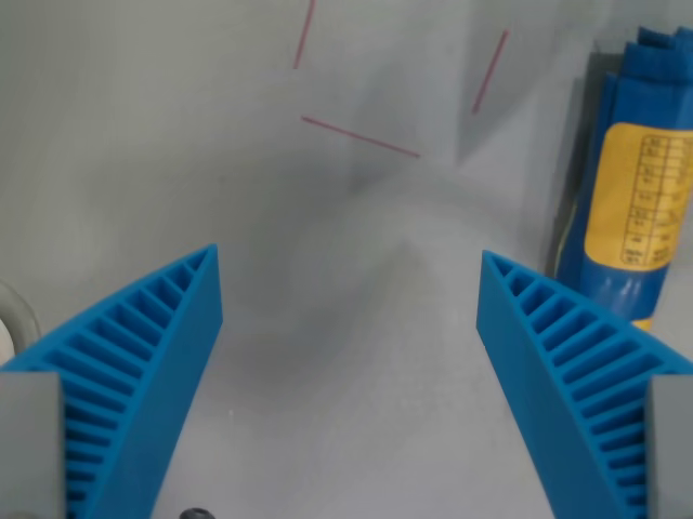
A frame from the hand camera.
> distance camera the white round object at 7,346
27.2 cm
